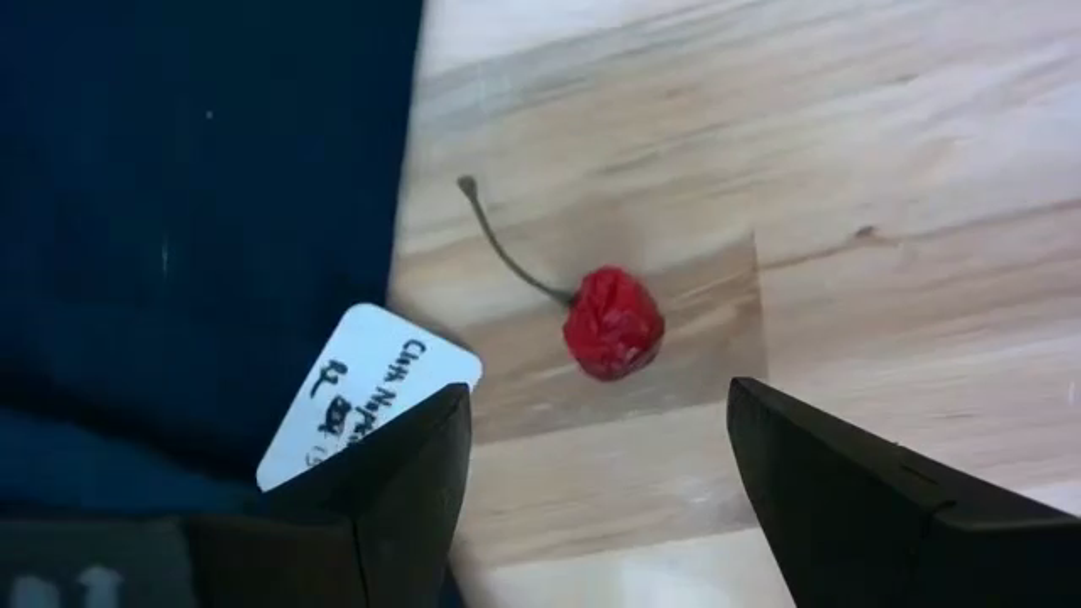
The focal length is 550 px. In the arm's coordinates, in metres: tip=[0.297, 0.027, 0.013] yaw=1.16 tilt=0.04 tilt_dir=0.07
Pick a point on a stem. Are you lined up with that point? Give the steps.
Stem: at (505, 255)
Going straight down, the gripper lands at: (592, 382)
Error right in the picture ≈ -0.018 m
Error up in the picture ≈ 0.025 m
Picture right, in the arm's axes = (cos(yaw), sin(yaw)) = (cos(1.16), sin(1.16)) = (0.399, 0.917)
Picture up, in the arm's axes = (-sin(yaw), cos(yaw)) = (-0.917, 0.399)
Move = error right × picture right + error up × picture up = -0.018 × (0.399, 0.917) + 0.025 × (-0.917, 0.399) = (-0.030, -0.007) m
New position = tip + move = (0.297, 0.027) + (-0.030, -0.007) = (0.267, 0.020) m
Distance to move = √((-0.030)² + (-0.007)²) = 0.031 m
Lined up (within 0.02 m)? 0.031 ≥ 0.02, so no
